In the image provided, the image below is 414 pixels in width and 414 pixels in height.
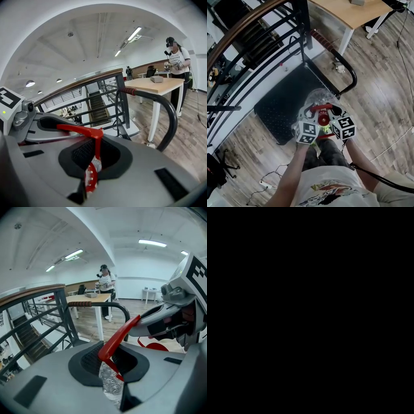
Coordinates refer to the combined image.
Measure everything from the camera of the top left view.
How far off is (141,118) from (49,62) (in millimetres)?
6148

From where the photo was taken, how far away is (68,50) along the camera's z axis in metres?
2.973

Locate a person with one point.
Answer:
[176,52]

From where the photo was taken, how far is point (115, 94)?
1231 millimetres

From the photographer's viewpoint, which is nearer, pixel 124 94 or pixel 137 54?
pixel 124 94

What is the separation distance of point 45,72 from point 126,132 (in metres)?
6.899

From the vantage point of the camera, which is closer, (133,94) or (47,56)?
(133,94)

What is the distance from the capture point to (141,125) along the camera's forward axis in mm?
1050

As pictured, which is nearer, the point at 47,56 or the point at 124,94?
the point at 124,94

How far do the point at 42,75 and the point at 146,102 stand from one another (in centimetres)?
762.1

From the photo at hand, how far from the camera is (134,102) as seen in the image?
6.648ft

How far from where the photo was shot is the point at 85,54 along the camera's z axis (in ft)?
14.184

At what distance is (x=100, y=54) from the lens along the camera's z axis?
4.520m

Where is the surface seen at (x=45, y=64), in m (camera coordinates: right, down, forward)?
(-4.177, -2.992, 2.867)

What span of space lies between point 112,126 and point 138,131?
43.1 centimetres

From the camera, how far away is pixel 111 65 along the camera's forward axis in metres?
5.839

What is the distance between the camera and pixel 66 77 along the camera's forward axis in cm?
557.9

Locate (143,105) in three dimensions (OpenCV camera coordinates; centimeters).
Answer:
(116.6, 7.3, 165.4)
